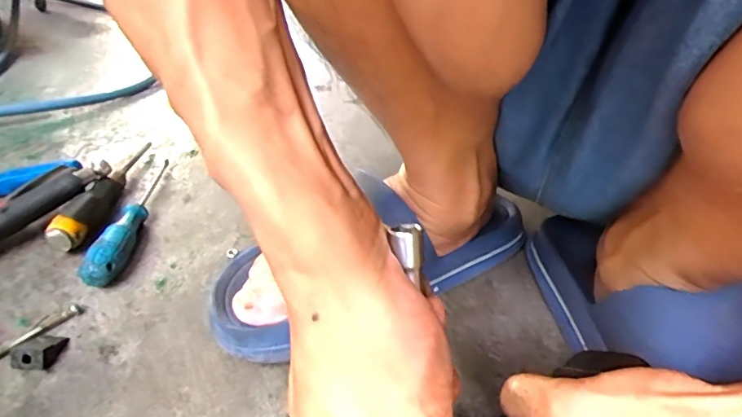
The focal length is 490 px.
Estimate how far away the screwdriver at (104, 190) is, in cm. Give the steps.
Opposite edges: (45, 237), (151, 144)
Real size across the view ~ 14.1 cm
Apparent size = sqrt((151 - 45)**2 + (237 - 144)**2) = 141 px
Depth = focal length * real size / apparent size = 490 * 14.1 / 141 = 49.0 cm
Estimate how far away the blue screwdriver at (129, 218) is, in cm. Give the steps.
Opposite edges: (168, 165), (77, 272)
Real size across the view ~ 13.1 cm
Apparent size = sqrt((168 - 77)**2 + (272 - 165)**2) = 140 px
Depth = focal length * real size / apparent size = 490 * 13.1 / 140 = 45.9 cm
